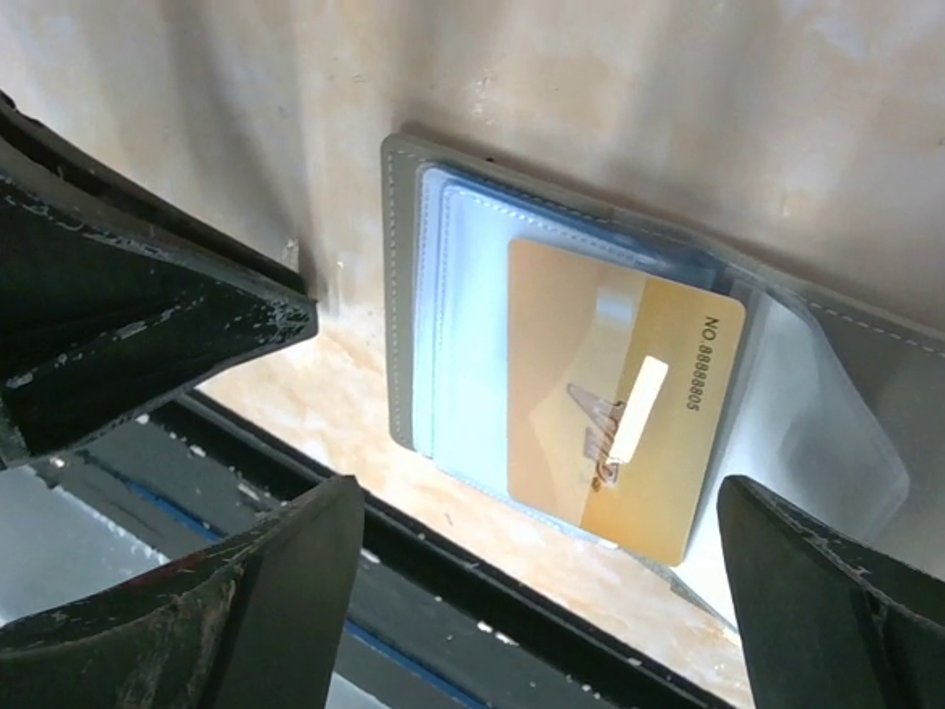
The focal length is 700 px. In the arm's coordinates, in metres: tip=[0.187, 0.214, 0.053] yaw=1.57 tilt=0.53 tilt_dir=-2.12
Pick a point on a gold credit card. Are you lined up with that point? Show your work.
Gold credit card: at (626, 395)
Spot straight below the gripper: (596, 414)
Gap right in the picture: about 0.008 m
Gap up in the picture: about 0.008 m
Picture right, in the arm's axes = (cos(yaw), sin(yaw)) = (cos(1.57), sin(1.57)) = (0.001, 1.000)
Picture up, in the arm's axes = (-sin(yaw), cos(yaw)) = (-1.000, 0.001)
Move = gap right * picture right + gap up * picture up = 0.008 * (0.001, 1.000) + 0.008 * (-1.000, 0.001) = (-0.008, 0.008) m
Goal = tip + move = (0.187, 0.214) + (-0.008, 0.008) = (0.179, 0.222) m
Length of the move = sqrt((-0.008)^2 + 0.008^2) = 0.011 m
Lined up (within 0.02 m)? 0.011 < 0.02, so yes
